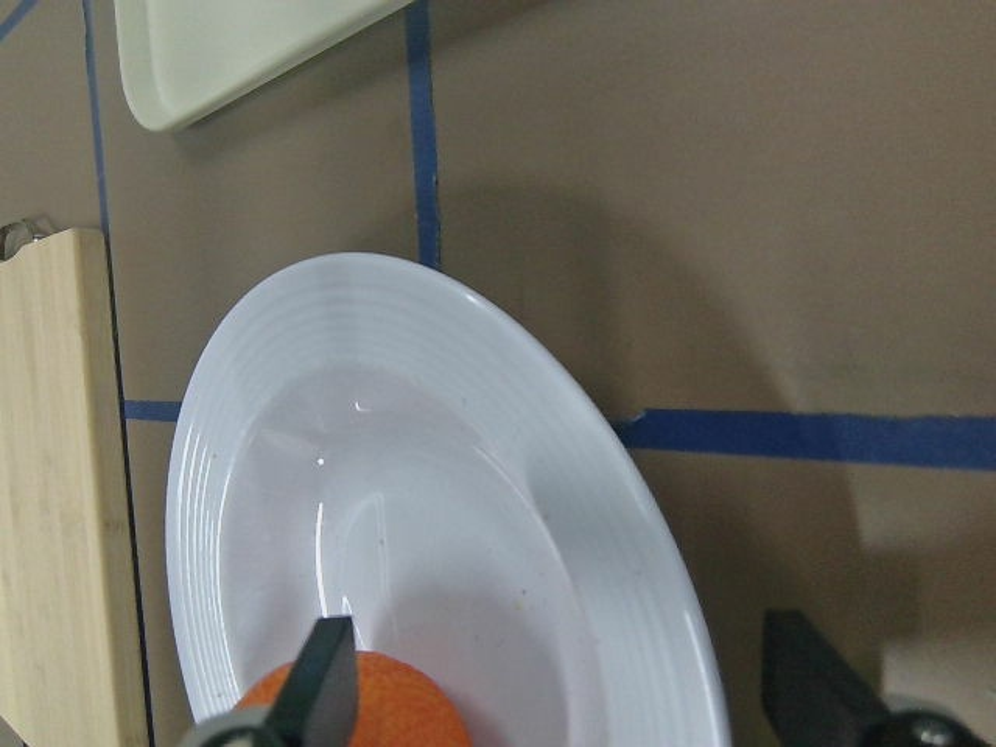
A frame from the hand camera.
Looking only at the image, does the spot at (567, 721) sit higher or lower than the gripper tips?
Lower.

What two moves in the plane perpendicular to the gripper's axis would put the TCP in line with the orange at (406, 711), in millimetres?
37 millimetres left; 35 millimetres down.

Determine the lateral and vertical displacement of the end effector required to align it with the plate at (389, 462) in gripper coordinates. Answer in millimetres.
46 millimetres left; 24 millimetres up.

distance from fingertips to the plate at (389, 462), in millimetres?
81 millimetres.

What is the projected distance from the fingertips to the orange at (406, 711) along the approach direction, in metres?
0.027 metres.

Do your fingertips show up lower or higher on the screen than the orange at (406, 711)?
Higher.

